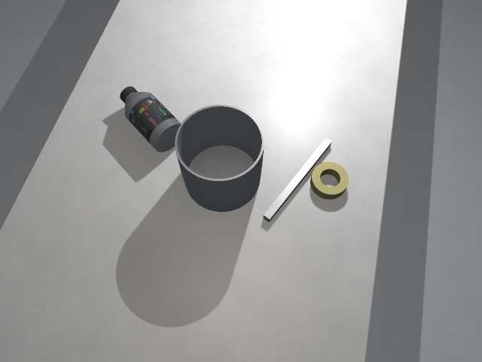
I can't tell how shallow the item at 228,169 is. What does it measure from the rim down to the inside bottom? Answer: 108 mm
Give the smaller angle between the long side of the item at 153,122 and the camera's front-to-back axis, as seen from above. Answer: 41°
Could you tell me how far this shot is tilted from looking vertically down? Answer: 27°
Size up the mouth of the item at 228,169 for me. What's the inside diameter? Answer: 120 mm
